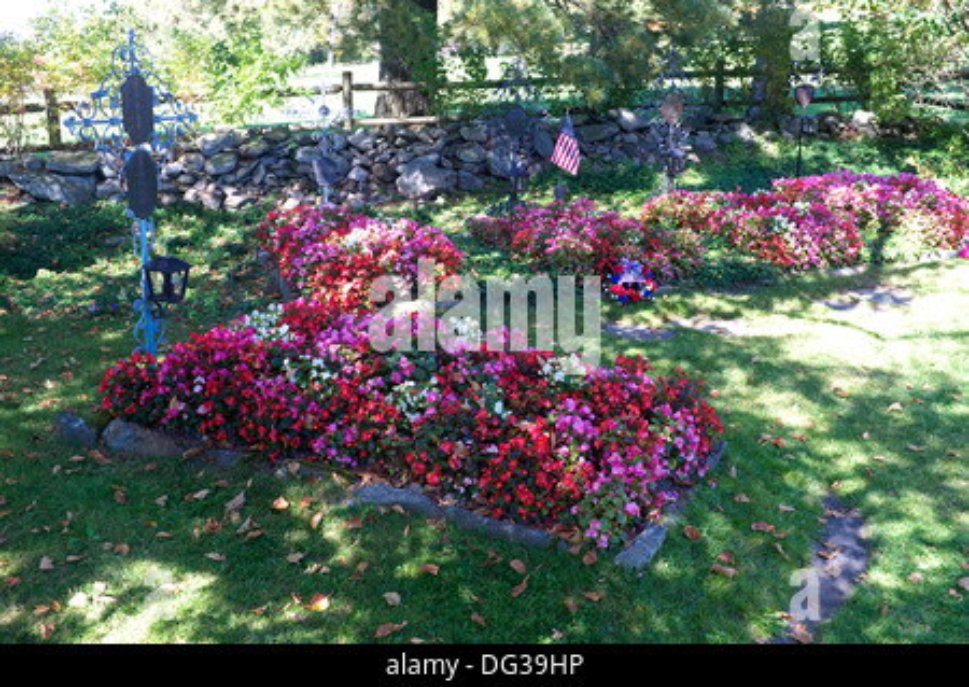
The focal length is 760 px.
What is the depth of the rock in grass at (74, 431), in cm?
516.0
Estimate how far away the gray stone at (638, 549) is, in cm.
414.3
